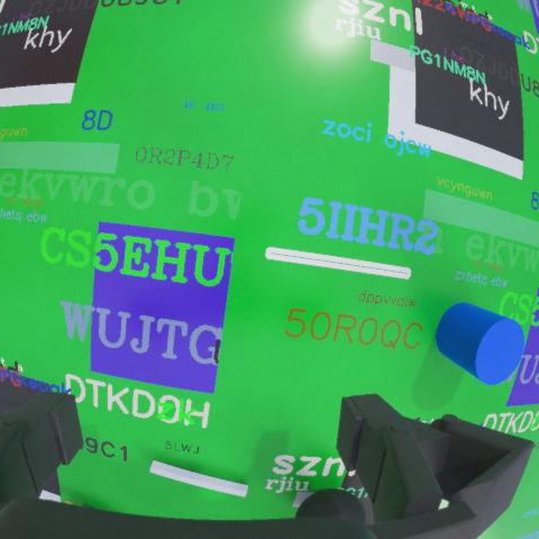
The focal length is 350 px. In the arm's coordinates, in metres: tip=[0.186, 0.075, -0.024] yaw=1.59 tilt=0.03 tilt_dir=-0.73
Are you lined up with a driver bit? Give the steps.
Driver bit: at (199, 478)
Spot straight below the gripper: (217, 360)
Gap right in the picture: about -0.011 m
Gap up in the picture: about -0.068 m
Picture right, in the arm's axes = (cos(yaw), sin(yaw)) = (cos(1.59), sin(1.59)) = (-0.019, 1.000)
Picture up, in the arm's axes = (-sin(yaw), cos(yaw)) = (-1.000, -0.019)
Move = gap right * picture right + gap up * picture up = -0.011 * (-0.019, 1.000) + (-0.068) * (-1.000, -0.019) = (0.068, -0.010) m
New position = tip + move = (0.186, 0.075) + (0.068, -0.010) = (0.254, 0.065) m
Distance to move = sqrt(0.068^2 + (-0.010)^2) = 0.069 m
Lined up (within 0.02 m)? 0.069 >= 0.02, so no
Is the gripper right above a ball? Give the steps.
Ball: at (334, 505)
Spot straight below the gripper: (217, 360)
Gap right in the picture: about 0.058 m
Gap up in the picture: about -0.073 m
Picture right, in the arm's axes = (cos(yaw), sin(yaw)) = (cos(1.59), sin(1.59)) = (-0.019, 1.000)
Picture up, in the arm's axes = (-sin(yaw), cos(yaw)) = (-1.000, -0.019)
Move = gap right * picture right + gap up * picture up = 0.058 * (-0.019, 1.000) + (-0.073) * (-1.000, -0.019) = (0.072, 0.059) m
New position = tip + move = (0.186, 0.075) + (0.072, 0.059) = (0.258, 0.134) m
Distance to move = sqrt(0.072^2 + 0.059^2) = 0.093 m
Lined up (within 0.02 m)? 0.093 >= 0.02, so no
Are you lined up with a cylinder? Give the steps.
Cylinder: at (481, 341)
Spot straight below the gripper: (217, 360)
Gap right in the picture: about 0.112 m
Gap up in the picture: about 0.016 m
Picture right, in the arm's axes = (cos(yaw), sin(yaw)) = (cos(1.59), sin(1.59)) = (-0.019, 1.000)
Picture up, in the arm's axes = (-sin(yaw), cos(yaw)) = (-1.000, -0.019)
Move = gap right * picture right + gap up * picture up = 0.112 * (-0.019, 1.000) + 0.016 * (-1.000, -0.019) = (-0.018, 0.112) m
New position = tip + move = (0.186, 0.075) + (-0.018, 0.112) = (0.168, 0.187) m
Distance to move = sqrt((-0.018)^2 + 0.112^2) = 0.113 m
Lined up (within 0.02 m)? 0.113 >= 0.02, so no
